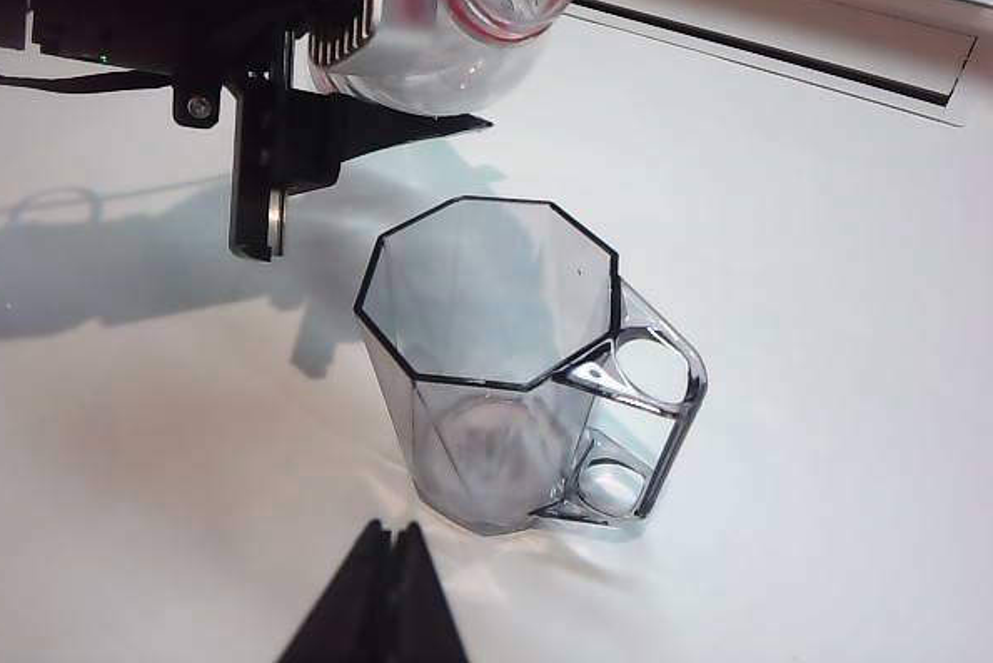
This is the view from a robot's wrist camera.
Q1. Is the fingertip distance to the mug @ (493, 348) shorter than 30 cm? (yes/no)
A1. Yes.

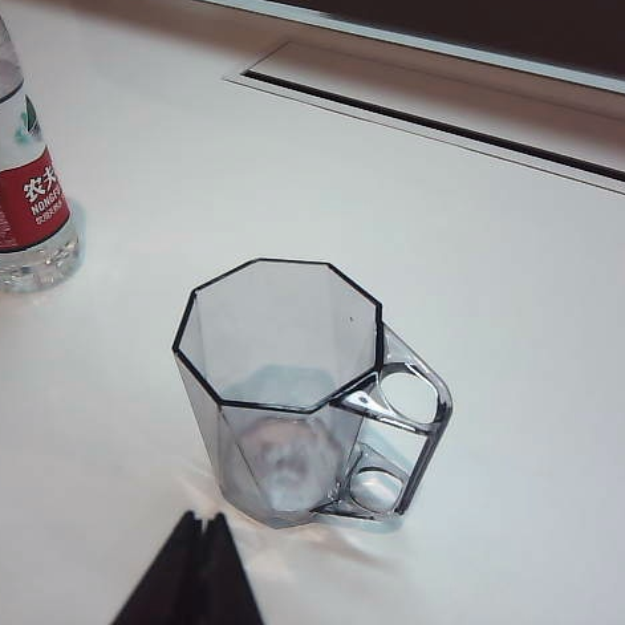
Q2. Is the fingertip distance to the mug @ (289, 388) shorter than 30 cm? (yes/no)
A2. Yes.

